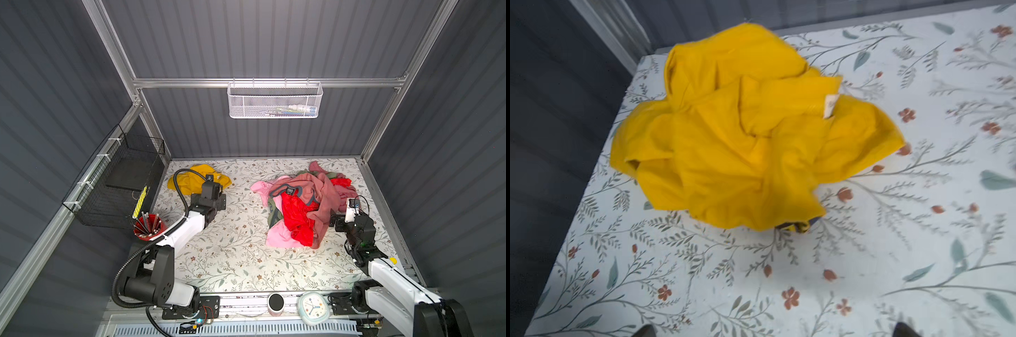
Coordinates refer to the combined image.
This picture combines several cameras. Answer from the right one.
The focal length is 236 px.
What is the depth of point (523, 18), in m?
0.280
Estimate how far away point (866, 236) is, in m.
0.215
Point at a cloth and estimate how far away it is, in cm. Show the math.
Position in the image: (746, 137)
Opposite edges: (702, 222), (809, 66)
Size in pixels = √((809 − 702)² + (222 − 66)²) = 189 px
Physical size ≈ 17.0 cm
Depth = focal length × physical size / size in pixels = 236 × 17.0 / 189 = 21.2 cm
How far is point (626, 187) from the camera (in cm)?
29.8
